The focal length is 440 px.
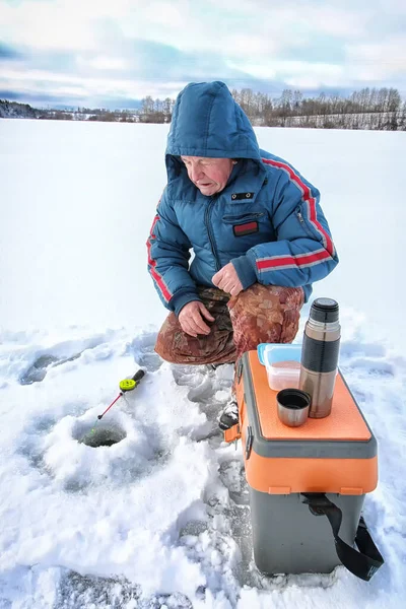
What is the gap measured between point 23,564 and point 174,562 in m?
0.42

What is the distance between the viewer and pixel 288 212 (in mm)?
1717

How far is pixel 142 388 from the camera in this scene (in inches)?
80.0

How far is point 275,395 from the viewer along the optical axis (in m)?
1.24

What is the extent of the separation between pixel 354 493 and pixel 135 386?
114 centimetres

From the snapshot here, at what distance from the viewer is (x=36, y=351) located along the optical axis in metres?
2.31

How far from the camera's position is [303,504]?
3.61 ft

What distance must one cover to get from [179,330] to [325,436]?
1.10 meters

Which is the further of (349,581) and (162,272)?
(162,272)

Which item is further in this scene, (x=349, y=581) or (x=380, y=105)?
(x=380, y=105)

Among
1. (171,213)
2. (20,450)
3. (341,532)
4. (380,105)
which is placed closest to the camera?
(341,532)

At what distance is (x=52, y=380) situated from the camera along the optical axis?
6.81 ft

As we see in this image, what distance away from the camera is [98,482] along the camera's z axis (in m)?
1.51

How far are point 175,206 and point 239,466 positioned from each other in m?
1.10

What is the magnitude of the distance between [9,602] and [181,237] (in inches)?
58.7

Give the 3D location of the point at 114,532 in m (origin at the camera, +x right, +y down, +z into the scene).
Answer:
(-0.26, 0.68, 1.32)

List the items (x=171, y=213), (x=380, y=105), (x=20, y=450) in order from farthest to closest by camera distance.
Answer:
1. (x=380, y=105)
2. (x=171, y=213)
3. (x=20, y=450)

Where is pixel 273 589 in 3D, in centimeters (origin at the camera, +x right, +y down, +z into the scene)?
(19, 76, 118)

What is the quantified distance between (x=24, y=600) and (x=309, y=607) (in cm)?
74

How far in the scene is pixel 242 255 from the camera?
189cm

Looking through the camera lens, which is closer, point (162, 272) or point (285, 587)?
point (285, 587)

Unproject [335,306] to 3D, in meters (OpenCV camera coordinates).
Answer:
(0.31, 0.00, 1.03)

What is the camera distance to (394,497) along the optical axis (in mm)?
1428
